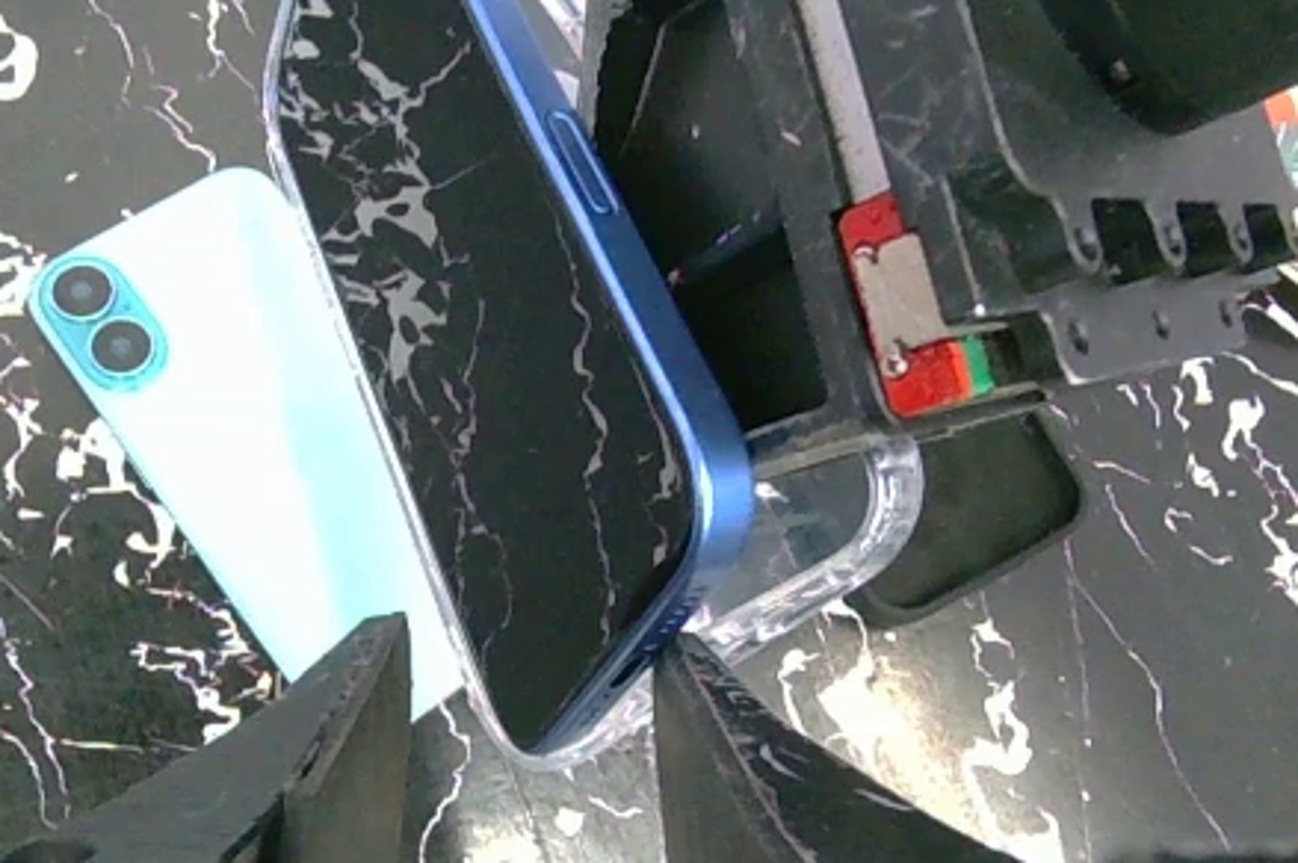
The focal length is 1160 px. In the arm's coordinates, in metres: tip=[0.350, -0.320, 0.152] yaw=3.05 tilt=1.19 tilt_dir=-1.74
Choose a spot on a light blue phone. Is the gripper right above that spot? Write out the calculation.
Light blue phone: pixel (240, 474)
Where the gripper would land: (536, 659)
Gap right in the image ~ -0.052 m
Gap up in the image ~ 0.067 m
Image right, in the arm's axes = (cos(yaw), sin(yaw)) = (cos(3.05), sin(3.05)) = (-0.996, 0.091)
Image up, in the arm's axes = (-sin(yaw), cos(yaw)) = (-0.091, -0.996)
Move = gap right * image right + gap up * image up = -0.052 * (-0.996, 0.091) + 0.067 * (-0.091, -0.996) = (0.046, -0.071) m
Target = tip + move = (0.350, -0.320) + (0.046, -0.071) = (0.396, -0.391) m
Distance to move = sqrt(0.046**2 + (-0.071)**2) = 0.085 m
Lined up (within 0.02 m)? 0.085 >= 0.02, so no
